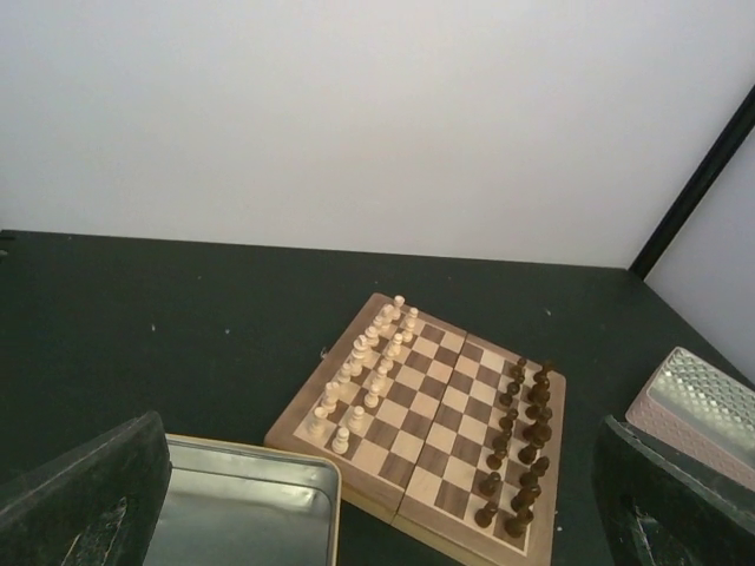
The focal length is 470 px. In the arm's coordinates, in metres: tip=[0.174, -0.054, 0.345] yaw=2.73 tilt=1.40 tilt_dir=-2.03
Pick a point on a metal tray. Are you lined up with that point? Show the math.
Metal tray: at (244, 506)
Spot straight below the gripper: below the image
Gap right in the image ≈ -0.044 m
Gap up in the image ≈ 0.159 m
Image right, in the arm's axes = (cos(yaw), sin(yaw)) = (cos(2.73), sin(2.73)) = (-0.916, 0.400)
Image up, in the arm's axes = (-sin(yaw), cos(yaw)) = (-0.400, -0.916)
Move = gap right × image right + gap up × image up = -0.044 × (-0.916, 0.400) + 0.159 × (-0.400, -0.916) = (-0.023, -0.163) m
Goal = tip + move = (0.174, -0.054) + (-0.023, -0.163) = (0.151, -0.217) m
Distance to move = √((-0.023)² + (-0.163)²) = 0.165 m
Lined up (within 0.02 m)? 0.165 ≥ 0.02, so no
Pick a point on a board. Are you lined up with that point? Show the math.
Board: at (413, 466)
Spot straight below the gripper: below the image
Gap right in the image ≈ 0.108 m
Gap up in the image ≈ 0.210 m
Image right, in the arm's axes = (cos(yaw), sin(yaw)) = (cos(2.73), sin(2.73)) = (-0.916, 0.400)
Image up, in the arm's axes = (-sin(yaw), cos(yaw)) = (-0.400, -0.916)
Move = gap right × image right + gap up × image up = 0.108 × (-0.916, 0.400) + 0.210 × (-0.400, -0.916) = (-0.183, -0.149) m
Goal = tip + move = (0.174, -0.054) + (-0.183, -0.149) = (-0.009, -0.203) m
Distance to move = √((-0.183)² + (-0.149)²) = 0.236 m
Lined up (within 0.02 m)? 0.236 ≥ 0.02, so no
